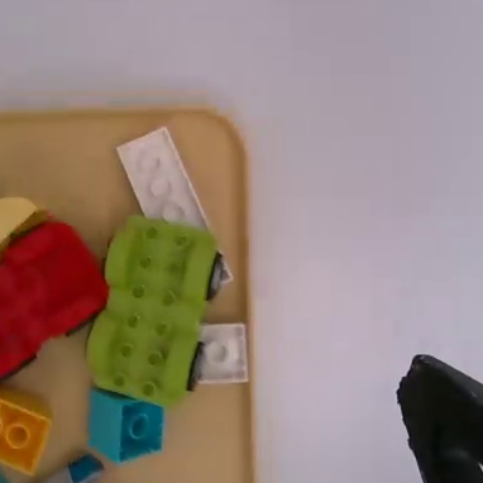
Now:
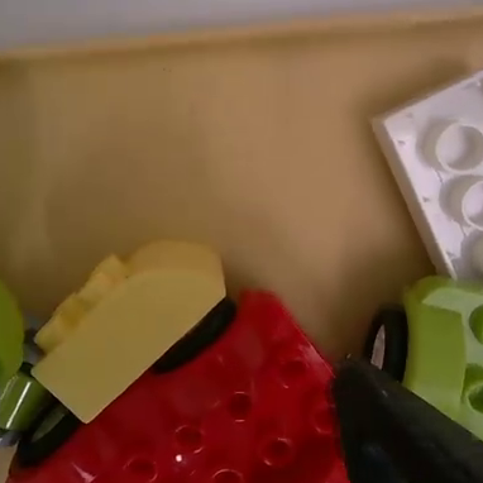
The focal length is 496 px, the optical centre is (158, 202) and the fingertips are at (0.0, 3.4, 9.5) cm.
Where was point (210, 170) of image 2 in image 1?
[51, 169]
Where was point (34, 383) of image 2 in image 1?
out of view
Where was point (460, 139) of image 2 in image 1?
[153, 161]
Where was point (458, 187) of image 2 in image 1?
[152, 181]
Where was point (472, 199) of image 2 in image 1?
[157, 186]
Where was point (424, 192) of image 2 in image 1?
[138, 183]
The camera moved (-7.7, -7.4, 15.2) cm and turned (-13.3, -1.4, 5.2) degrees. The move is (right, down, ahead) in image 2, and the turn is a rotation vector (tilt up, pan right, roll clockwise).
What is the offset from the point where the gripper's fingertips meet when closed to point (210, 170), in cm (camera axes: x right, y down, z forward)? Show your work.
Match in image 1: (51, 169)
Lens distortion: small
Corrected for the turn = (51, 169) rotated by (13.3, 1.4, -5.2) degrees = (51, 60)
Shift in x = 51 - 210 = -159 px
Pixels from centre = 51 - 158 = -107 px
Depth = (focal length * move right - pixels from centre * move ahead) / shift = (496 * (-7.7) - (-107) * 15.2) / (-159) = (-3819.2 - (-1626.4)) / (-159) = -2192.8 / (-159) = 13.8 cm
Right of the camera = (x - centre x) * depth / focal length = (210 - 158) * 13.8 / 496 = 1.4 cm
Down from the camera = (y - centre y) * depth / focal length = (170 - 202) * 13.8 / 496 = -0.9 cm
From the fingertips = (right, down, depth) - fingertips = (1.4, -0.9, 13.8) - (0.0, 3.4, 9.5) = (1.4, -4.3, 4.3) cm
Between the fingers? no
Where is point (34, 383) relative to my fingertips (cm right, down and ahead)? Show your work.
Match in image 1: out of view, so can't triangulate
Depth ≈ 12.8 cm
Right of the camera = (x - centre x) * depth / focal length = (34 - 158) * 12.8 / 496 = -3.2 cm
Down from the camera = (y - centre y) * depth / focal length = (383 - 202) * 12.8 / 496 = 4.7 cm
From the fingertips = (right, down, depth) - fingertips = (-3.2, 4.7, 12.8) - (0.0, 3.4, 9.5) = (-3.2, 1.3, 3.3) cm
Between the fingers? no
